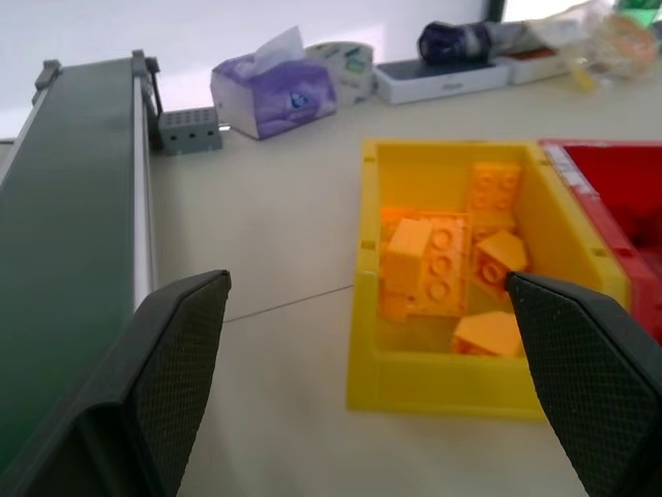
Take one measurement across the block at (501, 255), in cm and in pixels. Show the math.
Actual size ≈ 3.9 cm
Edge pixels: (480, 287), (515, 235)
Size in pixels = √((515 - 480)² + (287 - 235)²) = 63 px
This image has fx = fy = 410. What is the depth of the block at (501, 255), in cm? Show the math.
Depth = focal length · actual size / size in pixels = 410 · 3.9 / 63 = 25.4 cm
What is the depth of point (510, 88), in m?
0.54
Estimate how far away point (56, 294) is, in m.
0.18
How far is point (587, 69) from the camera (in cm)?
50.2
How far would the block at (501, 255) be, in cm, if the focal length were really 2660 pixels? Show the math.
Depth = focal length · actual size / size in pixels = 2660 · 3.9 / 63 = 164.7 cm
